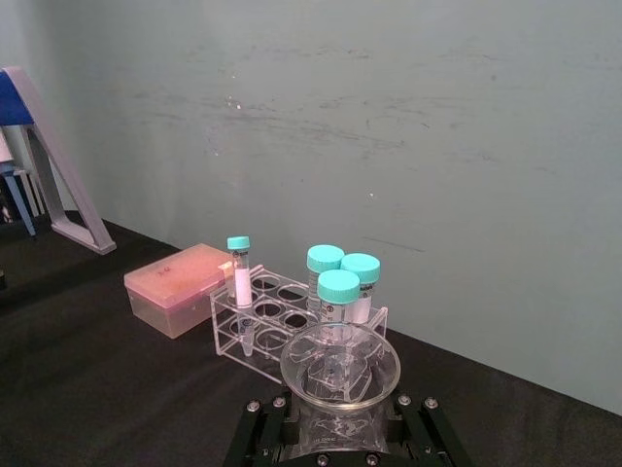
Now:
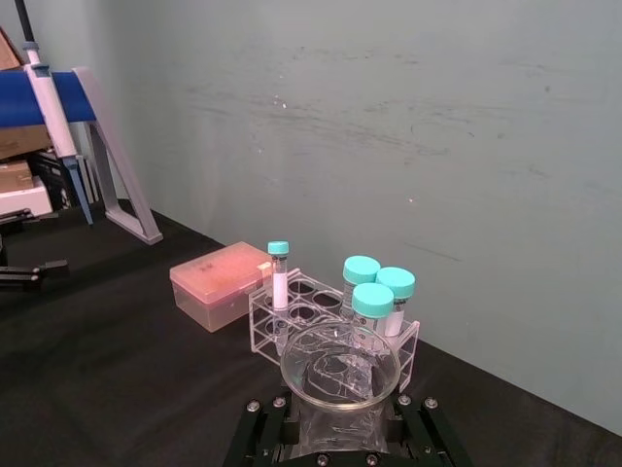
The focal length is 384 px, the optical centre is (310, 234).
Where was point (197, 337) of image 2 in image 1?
[158, 344]
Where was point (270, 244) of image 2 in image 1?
[230, 239]
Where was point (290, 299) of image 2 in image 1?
[254, 296]
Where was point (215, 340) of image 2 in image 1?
[177, 346]
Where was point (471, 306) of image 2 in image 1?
[436, 296]
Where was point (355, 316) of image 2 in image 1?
[322, 305]
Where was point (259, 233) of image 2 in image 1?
[221, 238]
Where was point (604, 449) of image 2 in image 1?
[570, 415]
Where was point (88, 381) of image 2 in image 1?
[35, 403]
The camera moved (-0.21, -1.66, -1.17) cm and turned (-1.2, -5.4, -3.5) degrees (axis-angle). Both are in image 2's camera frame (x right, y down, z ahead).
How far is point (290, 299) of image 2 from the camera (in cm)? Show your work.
Same point in image 1: (254, 296)
Lens distortion: small
Corrected for the turn = (254, 296) rotated by (1.2, 5.4, 3.5) degrees = (287, 285)
Shift in y = 285 − 299 = -14 px
Pixels from centre = 285 − 234 = 51 px
Depth = (focal length × move down − pixels from centre × move ahead) / shift = (384 × (-1.66) − 51 × (-1.17)) / (-14) = (-637.44 − (-59.67)) / (-14) = -577.77 / (-14) = 41.3 cm
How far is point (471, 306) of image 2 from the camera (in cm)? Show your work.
Same point in image 1: (436, 296)
Lens distortion: small
Corrected for the turn = (436, 296) rotated by (1.2, 5.4, 3.5) degrees = (473, 299)
Shift in y = 299 − 306 = -7 px, too small to triangulate
Depth by eye ≈ 70.9 cm
